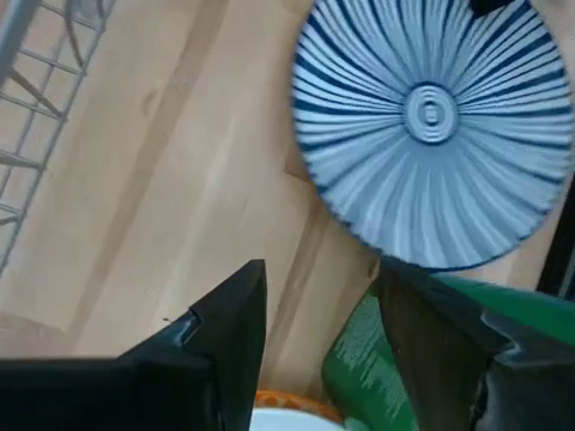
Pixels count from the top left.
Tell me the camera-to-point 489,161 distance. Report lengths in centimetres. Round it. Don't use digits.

Twenty-nine centimetres.

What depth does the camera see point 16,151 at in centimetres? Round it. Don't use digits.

Twenty-three centimetres.

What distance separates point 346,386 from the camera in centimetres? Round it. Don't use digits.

Twenty-three centimetres.

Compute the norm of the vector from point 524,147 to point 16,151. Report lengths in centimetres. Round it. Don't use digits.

Thirty-four centimetres.

